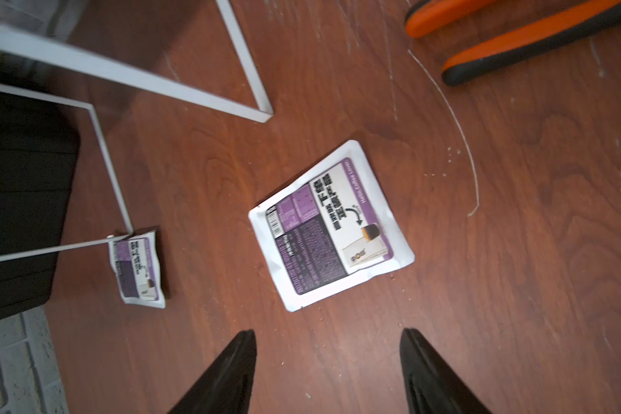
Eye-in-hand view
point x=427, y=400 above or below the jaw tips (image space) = below
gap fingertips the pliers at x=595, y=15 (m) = 0.188
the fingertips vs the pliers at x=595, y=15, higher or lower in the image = lower
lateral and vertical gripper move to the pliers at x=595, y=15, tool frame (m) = 0.127 right, 0.114 up
